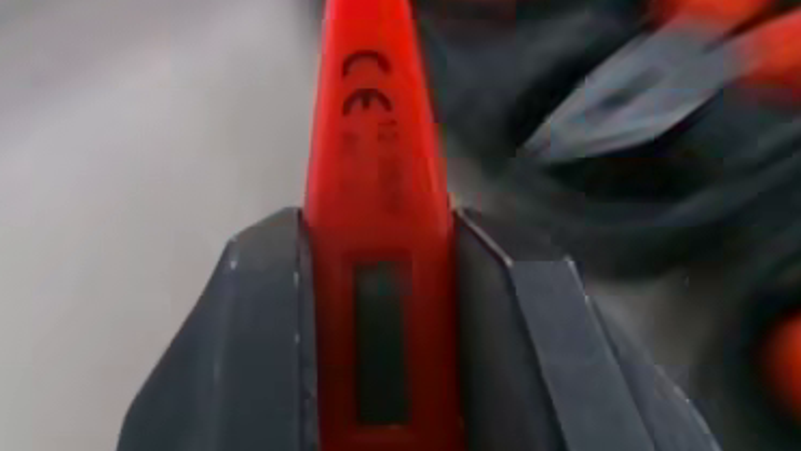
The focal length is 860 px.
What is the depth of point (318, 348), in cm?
8.5
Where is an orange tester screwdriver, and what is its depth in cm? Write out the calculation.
Location: (376, 236)
Edge pixels: (310, 249), (453, 245)
Apparent span = sqrt((453 - 310)^2 + (249 - 245)^2) = 143 px
Physical span ≈ 1.5 cm
Depth = focal length * physical span / apparent span = 860 * 1.5 / 143 = 9.0 cm
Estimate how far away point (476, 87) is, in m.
0.17
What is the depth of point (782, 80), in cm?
16.5
